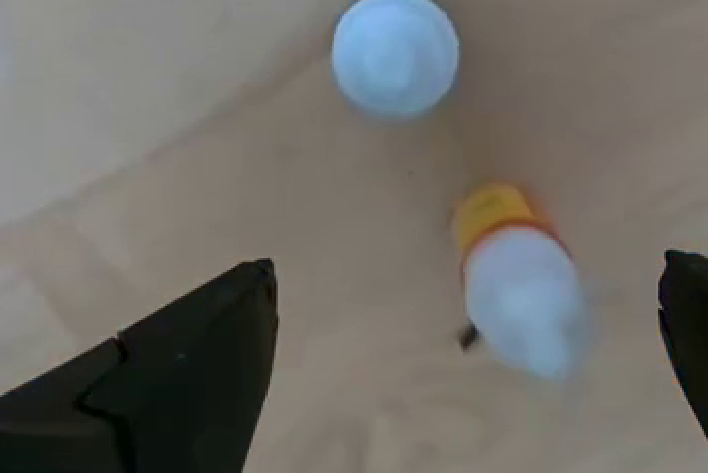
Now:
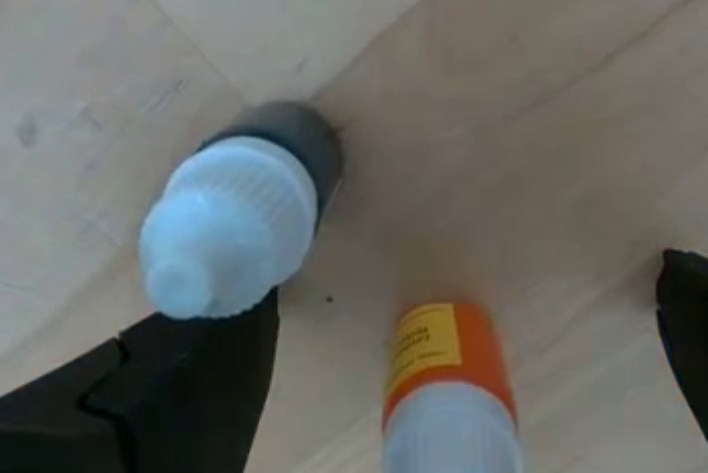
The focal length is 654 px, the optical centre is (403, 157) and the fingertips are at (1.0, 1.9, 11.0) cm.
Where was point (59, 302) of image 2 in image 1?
[178, 129]
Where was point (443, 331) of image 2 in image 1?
[512, 201]
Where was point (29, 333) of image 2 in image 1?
[140, 155]
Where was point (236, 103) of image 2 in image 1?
out of view
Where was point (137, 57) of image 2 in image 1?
out of view
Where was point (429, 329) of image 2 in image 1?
[499, 199]
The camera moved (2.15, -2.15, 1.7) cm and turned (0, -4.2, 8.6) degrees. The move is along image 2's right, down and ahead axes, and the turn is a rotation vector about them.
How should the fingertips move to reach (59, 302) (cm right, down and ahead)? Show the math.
In image 1: (178, 129)
Lens distortion: small
Corrected for the turn = (178, 129) rotated by (0, 4.2, -8.6) degrees = (229, 159)
Disparity in x = 229 - 59 = 170 px
Pixels from centre = 229 - 403 = -174 px
Depth = (focal length * move right - pixels from centre * move ahead) / disparity = (654 * 2.15 - (-174) * 1.7) / 170 = (1406.1 - (-295.8)) / 170 = 1701.9 / 170 = 10.0 cm
Right of the camera = (x - centre x) * depth / focal length = (59 - 403) * 10.0 / 654 = -5.3 cm
Down from the camera = (y - centre y) * depth / focal length = (302 - 157) * 10.0 / 654 = 2.2 cm
From the fingertips = (right, down, depth) - fingertips = (-5.3, 2.2, 10.0) - (1.0, 1.9, 11.0) = (-6.3, 0.3, -1.0) cm
Between the fingers? no
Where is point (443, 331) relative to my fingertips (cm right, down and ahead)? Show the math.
In image 1: (512, 201)
Lens distortion: small
Corrected for the turn = (512, 201) rotated by (0, 4.2, -8.6) degrees = (567, 181)
Disparity in y = 181 - 331 = -150 px
Pixels from centre = 181 - 157 = 24 px
Depth = (focal length * move down - pixels from centre * move ahead) / disparity = (654 * (-2.15) - 24 * 1.7) / (-150) = (-1406.1 - 40.8) / (-150) = -1446.9 / (-150) = 9.6 cm
Right of the camera = (x - centre x) * depth / focal length = (443 - 403) * 9.6 / 654 = 0.6 cm
Down from the camera = (y - centre y) * depth / focal length = (331 - 157) * 9.6 / 654 = 2.6 cm
From the fingertips = (right, down, depth) - fingertips = (0.6, 2.6, 9.6) - (1.0, 1.9, 11.0) = (-0.4, 0.7, -1.4) cm
Between the fingers? yes
